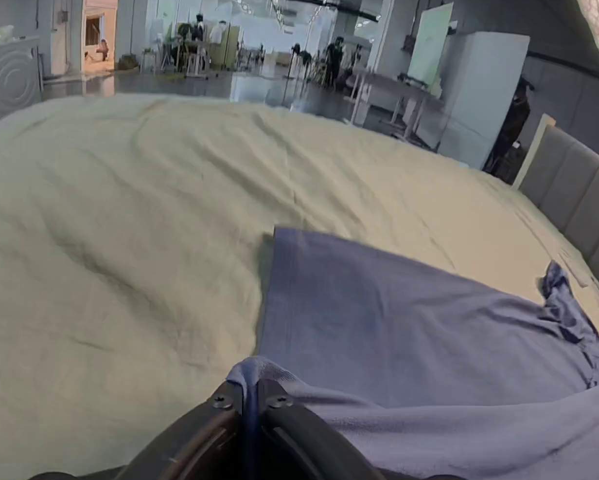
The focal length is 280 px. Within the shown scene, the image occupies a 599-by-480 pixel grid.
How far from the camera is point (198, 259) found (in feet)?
0.676

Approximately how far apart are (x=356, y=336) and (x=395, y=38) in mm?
6263

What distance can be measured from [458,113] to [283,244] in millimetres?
3618

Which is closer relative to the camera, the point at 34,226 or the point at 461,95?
the point at 34,226

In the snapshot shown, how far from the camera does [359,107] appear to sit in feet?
11.109

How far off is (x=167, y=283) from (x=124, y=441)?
0.112 m

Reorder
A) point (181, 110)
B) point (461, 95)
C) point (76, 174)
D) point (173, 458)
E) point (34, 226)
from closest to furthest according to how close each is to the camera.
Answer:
point (173, 458), point (34, 226), point (76, 174), point (181, 110), point (461, 95)

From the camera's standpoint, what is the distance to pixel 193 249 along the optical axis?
21.4cm

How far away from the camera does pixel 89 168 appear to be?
0.281 meters

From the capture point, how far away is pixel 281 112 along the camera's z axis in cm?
73.8

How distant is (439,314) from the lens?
0.722ft

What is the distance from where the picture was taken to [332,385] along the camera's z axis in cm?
14.8

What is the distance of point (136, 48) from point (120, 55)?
0.419m

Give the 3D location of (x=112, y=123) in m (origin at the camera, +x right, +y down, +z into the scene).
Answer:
(-0.355, -0.240, 0.429)

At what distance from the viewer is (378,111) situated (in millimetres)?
5152

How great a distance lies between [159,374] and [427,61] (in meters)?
4.425

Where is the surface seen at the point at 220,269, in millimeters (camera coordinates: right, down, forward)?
(-60, 23, 204)

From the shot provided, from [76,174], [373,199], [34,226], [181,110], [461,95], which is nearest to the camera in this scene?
[34,226]

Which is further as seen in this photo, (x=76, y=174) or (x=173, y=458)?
(x=76, y=174)

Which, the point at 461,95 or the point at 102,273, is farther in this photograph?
the point at 461,95

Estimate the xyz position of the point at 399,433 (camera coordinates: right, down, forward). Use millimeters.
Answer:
(64, 109, 130)

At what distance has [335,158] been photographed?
1.611 ft

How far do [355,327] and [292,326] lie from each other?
4.6cm
